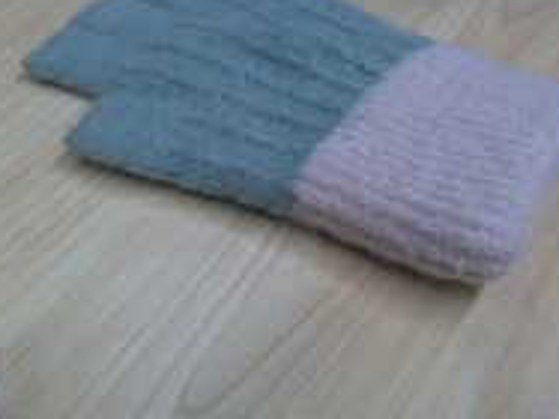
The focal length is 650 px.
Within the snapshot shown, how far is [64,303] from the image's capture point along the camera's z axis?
0.471 ft

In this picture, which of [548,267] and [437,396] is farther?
[548,267]

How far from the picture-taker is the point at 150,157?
168mm

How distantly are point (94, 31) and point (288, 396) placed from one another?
13.8 cm

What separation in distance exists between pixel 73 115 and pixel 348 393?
0.118 metres

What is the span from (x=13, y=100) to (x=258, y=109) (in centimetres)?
7.9

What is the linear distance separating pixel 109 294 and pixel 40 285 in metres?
0.017

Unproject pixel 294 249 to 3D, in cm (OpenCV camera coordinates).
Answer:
(0.3, 1.0, 16.0)

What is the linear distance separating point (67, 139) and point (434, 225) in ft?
0.323

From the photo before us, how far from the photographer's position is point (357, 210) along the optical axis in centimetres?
15.4

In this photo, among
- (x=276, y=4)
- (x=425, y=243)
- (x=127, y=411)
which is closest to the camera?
(x=127, y=411)

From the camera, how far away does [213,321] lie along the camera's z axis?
0.469 ft

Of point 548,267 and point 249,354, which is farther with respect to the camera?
point 548,267

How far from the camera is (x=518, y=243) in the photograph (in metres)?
0.145

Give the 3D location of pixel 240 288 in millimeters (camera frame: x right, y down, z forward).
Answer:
(-9, 19, 150)

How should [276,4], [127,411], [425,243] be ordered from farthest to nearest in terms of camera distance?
[276,4]
[425,243]
[127,411]

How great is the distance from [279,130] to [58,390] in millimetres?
85

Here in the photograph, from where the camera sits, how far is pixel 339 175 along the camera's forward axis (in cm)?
15.7

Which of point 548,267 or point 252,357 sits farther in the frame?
point 548,267

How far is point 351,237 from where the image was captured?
0.516 ft

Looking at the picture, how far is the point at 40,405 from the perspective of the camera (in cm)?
12.5

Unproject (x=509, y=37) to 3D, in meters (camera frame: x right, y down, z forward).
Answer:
(0.080, -0.060, 0.238)

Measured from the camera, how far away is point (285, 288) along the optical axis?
151mm
